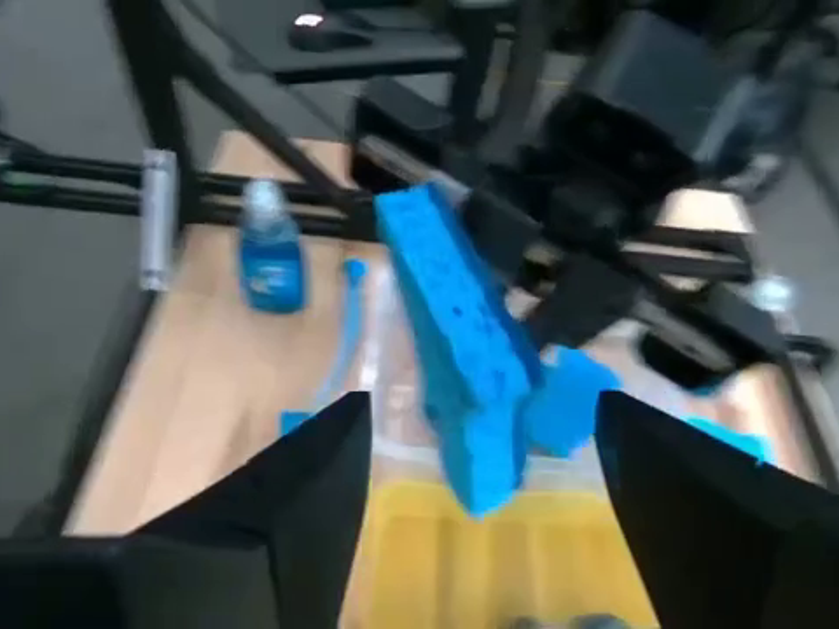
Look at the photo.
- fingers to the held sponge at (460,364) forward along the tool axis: 1 cm.
